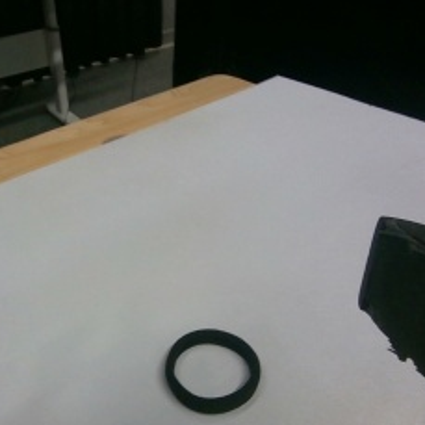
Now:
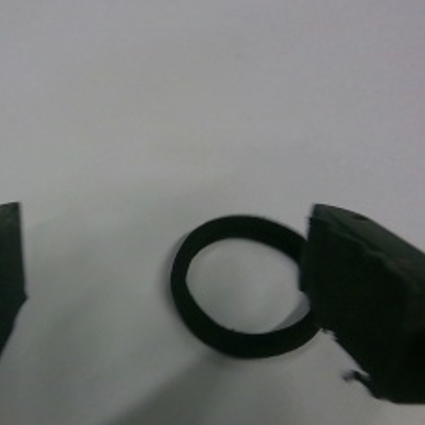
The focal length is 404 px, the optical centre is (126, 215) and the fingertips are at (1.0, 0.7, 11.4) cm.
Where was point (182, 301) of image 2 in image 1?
[173, 384]
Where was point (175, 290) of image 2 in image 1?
[168, 378]
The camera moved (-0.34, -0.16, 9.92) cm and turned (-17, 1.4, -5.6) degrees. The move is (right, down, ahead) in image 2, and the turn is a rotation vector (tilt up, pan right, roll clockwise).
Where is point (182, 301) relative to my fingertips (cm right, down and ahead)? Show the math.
Match in image 1: (173, 384)
Lens distortion: small
Corrected for the turn = (173, 384) rotated by (17, -1.4, 5.6) degrees = (150, 258)
Disparity in y = 258 - 301 = -43 px
Pixels from centre = 258 - 215 = 43 px
Depth = (focal length * move down - pixels from centre * move ahead) / disparity = (404 * (-0.16) - 43 * 9.92) / (-43) = (-64.64 - 426.56) / (-43) = -491.2 / (-43) = 11.4 cm
Right of the camera = (x - centre x) * depth / focal length = (182 - 126) * 11.4 / 404 = 1.6 cm
Down from the camera = (y - centre y) * depth / focal length = (301 - 215) * 11.4 / 404 = 2.4 cm
Offset = (right, down, depth) - fingertips = (1.6, 2.4, 11.4) - (1.0, 0.7, 11.4) = (0.6, 1.7, 0.0) cm
If I closed now, would that point be between the fingertips? maybe
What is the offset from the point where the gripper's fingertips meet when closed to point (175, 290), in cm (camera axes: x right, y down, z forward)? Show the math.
Match in image 1: (168, 378)
Lens distortion: small
Corrected for the turn = (168, 378) rotated by (17, -1.4, 5.6) degrees = (146, 253)
Disparity in y = 253 - 290 = -37 px
Pixels from centre = 253 - 215 = 38 px
Depth = (focal length * move down - pixels from centre * move ahead) / disparity = (404 * (-0.16) - 38 * 9.92) / (-37) = (-64.64 - 376.96) / (-37) = -441.6 / (-37) = 11.9 cm
Right of the camera = (x - centre x) * depth / focal length = (175 - 126) * 11.9 / 404 = 1.4 cm
Down from the camera = (y - centre y) * depth / focal length = (290 - 215) * 11.9 / 404 = 2.2 cm
Offset = (right, down, depth) - fingertips = (1.4, 2.2, 11.9) - (1.0, 0.7, 11.4) = (0.4, 1.5, 0.5) cm
If I closed now, would that point be between the fingertips? maybe
